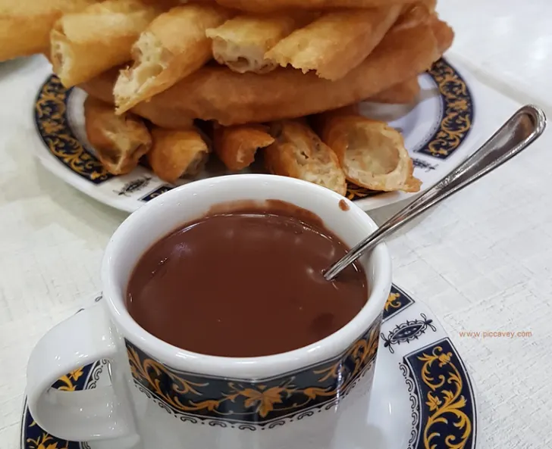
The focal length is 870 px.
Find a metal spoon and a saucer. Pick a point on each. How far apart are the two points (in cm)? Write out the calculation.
Metal spoon: at (459, 177), depth ≈ 26.9 cm
Saucer: at (396, 399), depth ≈ 27.2 cm
Gap across the image ≈ 7.2 cm
Depth gap = 27.2 − 26.9 = 0.3 cm
Total distance = √(gap across the image² + depth gap²) = √(7.2² + 0.3²) = 7.2 cm
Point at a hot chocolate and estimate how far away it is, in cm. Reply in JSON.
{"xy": [245, 282], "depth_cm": 24.0}
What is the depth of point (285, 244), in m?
0.254
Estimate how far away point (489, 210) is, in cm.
38.5
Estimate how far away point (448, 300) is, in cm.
33.4
